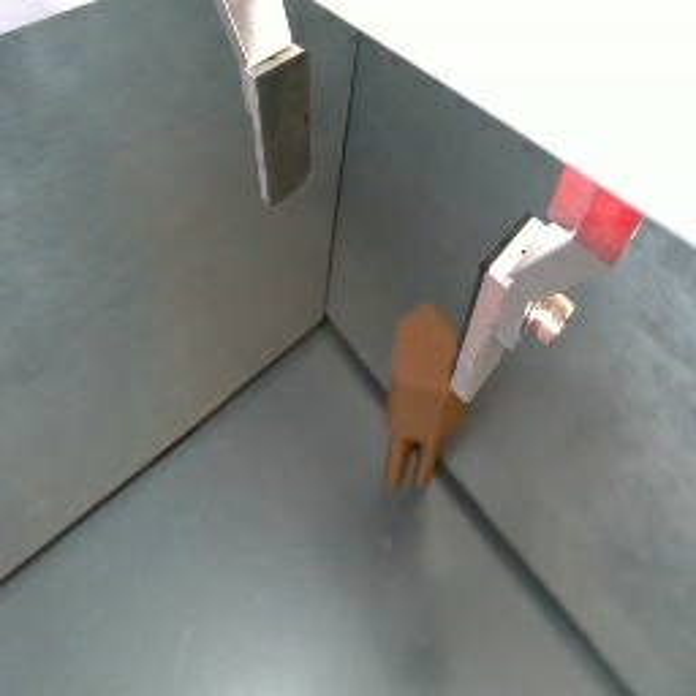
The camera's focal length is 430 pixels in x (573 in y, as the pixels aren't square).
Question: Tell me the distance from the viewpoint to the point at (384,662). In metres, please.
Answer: Maybe 0.239 metres.

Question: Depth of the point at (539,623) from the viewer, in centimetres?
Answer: The camera is 24.7 centimetres from the point at (539,623).

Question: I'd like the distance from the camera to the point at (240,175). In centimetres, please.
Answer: It's roughly 30.7 centimetres from the lens.

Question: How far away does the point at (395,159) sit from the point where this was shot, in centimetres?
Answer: Close to 31.8 centimetres.

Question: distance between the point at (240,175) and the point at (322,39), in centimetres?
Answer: About 10.7 centimetres.

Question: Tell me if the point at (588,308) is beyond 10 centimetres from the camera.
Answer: Yes

